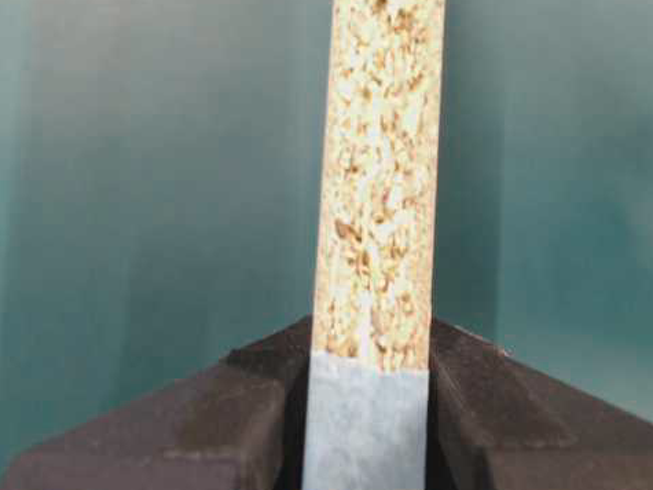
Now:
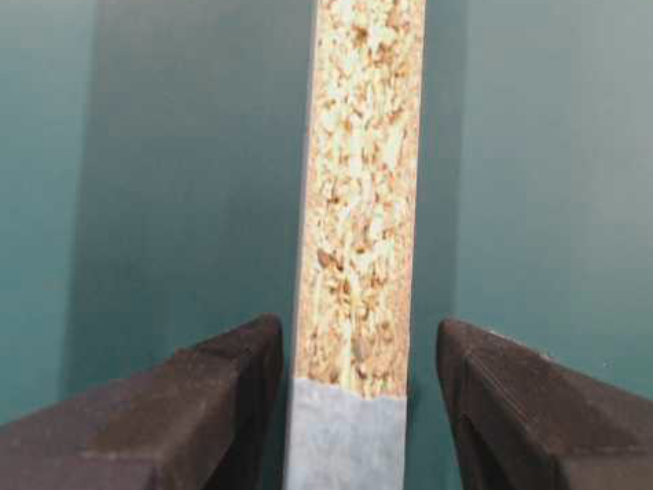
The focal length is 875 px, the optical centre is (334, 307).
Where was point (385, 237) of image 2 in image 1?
moved
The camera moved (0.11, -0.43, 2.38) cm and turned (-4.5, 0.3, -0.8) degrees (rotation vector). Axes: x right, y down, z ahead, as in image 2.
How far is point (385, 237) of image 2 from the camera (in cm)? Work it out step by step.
Same point in image 1: it moved, so can't triangulate
Estimated depth ≈ 8.9 cm
